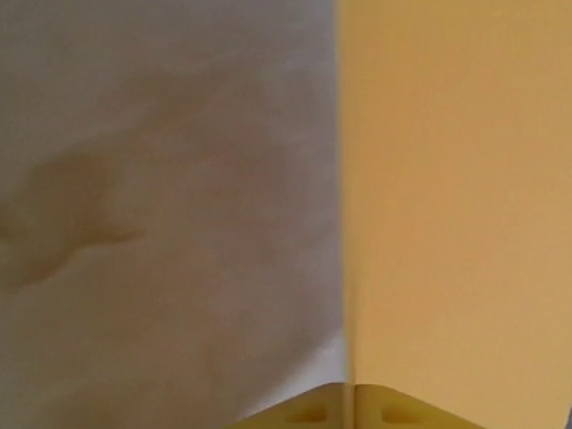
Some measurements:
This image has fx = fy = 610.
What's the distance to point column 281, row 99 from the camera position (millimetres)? 216 mm or so.
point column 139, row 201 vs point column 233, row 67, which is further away It would be point column 233, row 67.
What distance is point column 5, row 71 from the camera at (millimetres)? Point column 5, row 71 sits about 138 mm away.
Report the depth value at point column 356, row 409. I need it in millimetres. Roughly 81 mm.
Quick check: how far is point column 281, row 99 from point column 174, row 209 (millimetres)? Best guess: 62 mm.
